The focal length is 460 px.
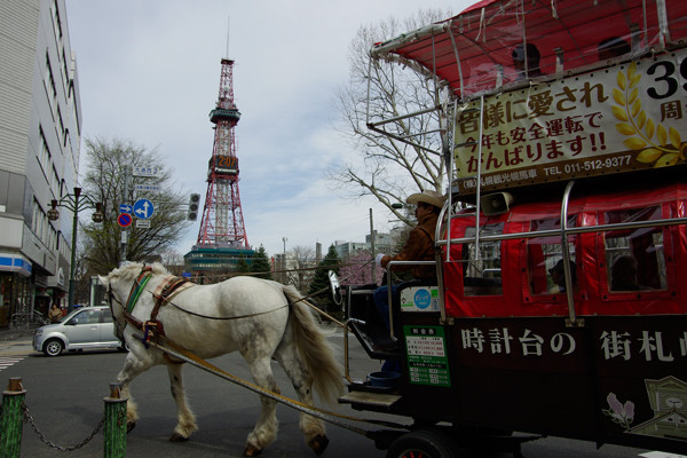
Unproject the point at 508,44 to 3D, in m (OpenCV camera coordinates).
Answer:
(1.53, -1.71, 4.25)

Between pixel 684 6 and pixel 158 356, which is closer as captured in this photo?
pixel 684 6

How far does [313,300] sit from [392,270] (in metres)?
1.74

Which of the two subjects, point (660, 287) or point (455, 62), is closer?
point (660, 287)

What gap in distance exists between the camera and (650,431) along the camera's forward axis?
277cm

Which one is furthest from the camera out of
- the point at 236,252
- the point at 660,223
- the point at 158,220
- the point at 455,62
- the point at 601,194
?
the point at 236,252

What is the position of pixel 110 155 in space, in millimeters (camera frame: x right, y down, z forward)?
(-13080, -4146, 25828)

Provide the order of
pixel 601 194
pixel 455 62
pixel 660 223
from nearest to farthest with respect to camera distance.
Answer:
1. pixel 660 223
2. pixel 601 194
3. pixel 455 62

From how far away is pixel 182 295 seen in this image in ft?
18.1

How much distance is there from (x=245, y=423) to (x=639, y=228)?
5.12 metres

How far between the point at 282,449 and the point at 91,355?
37.6 feet

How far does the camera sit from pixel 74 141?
45094 mm

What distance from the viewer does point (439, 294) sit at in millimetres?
3555

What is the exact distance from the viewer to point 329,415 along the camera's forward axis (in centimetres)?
447

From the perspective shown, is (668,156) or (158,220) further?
(158,220)

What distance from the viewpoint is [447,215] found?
3650mm

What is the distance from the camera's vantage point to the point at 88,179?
25.8 meters

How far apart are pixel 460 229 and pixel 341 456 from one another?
279 centimetres

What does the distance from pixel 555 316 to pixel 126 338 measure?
188 inches

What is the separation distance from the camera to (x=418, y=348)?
145 inches

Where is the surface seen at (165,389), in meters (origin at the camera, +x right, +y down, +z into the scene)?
(-3.17, 2.87, 8.20)

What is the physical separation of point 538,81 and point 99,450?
18.6ft

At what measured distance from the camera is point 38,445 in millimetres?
5117
